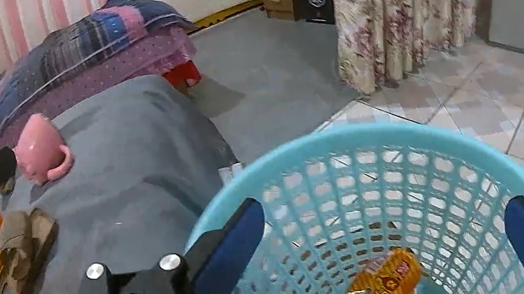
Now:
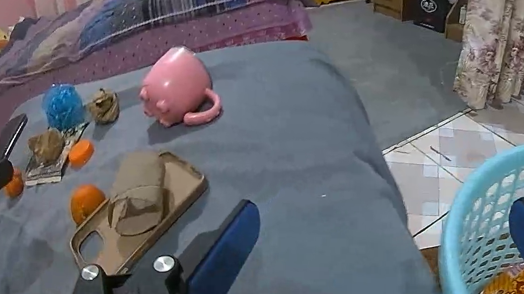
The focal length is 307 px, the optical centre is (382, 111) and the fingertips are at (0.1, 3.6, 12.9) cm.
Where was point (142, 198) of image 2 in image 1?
[17, 247]
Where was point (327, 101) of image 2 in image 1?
[142, 132]
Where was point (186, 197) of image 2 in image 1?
[44, 241]
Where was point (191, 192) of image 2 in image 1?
[46, 236]
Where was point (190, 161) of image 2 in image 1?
[48, 212]
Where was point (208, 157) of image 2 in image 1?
[59, 205]
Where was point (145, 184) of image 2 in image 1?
[14, 236]
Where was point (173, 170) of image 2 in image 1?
[41, 222]
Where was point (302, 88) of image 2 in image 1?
[130, 123]
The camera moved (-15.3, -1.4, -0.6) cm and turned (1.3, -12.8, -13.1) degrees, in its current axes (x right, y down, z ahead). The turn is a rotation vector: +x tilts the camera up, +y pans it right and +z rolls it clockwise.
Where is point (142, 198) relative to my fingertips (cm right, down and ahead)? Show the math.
In image 1: (17, 247)
Lens distortion: too large to triangulate
Depth ≈ 16.5 cm
Right of the camera ≈ -17.4 cm
Down from the camera ≈ 6.3 cm
Offset = (right, down, depth) - fingertips = (-17.4, 6.3, 16.5) - (0.1, 3.6, 12.9) = (-17.5, 2.7, 3.6) cm
Between the fingers? no
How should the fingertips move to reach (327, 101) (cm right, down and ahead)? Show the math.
In image 1: (142, 132)
Lens distortion: too large to triangulate
Depth ≈ 34.5 cm
Right of the camera = (x - centre x) * depth / focal length = (327 - 382) * 34.5 / 307 = -6.2 cm
Down from the camera = (y - centre y) * depth / focal length = (101 - 111) * 34.5 / 307 = -1.1 cm
Offset = (right, down, depth) - fingertips = (-6.2, -1.1, 34.5) - (0.1, 3.6, 12.9) = (-6.3, -4.7, 21.6) cm
Between the fingers? no
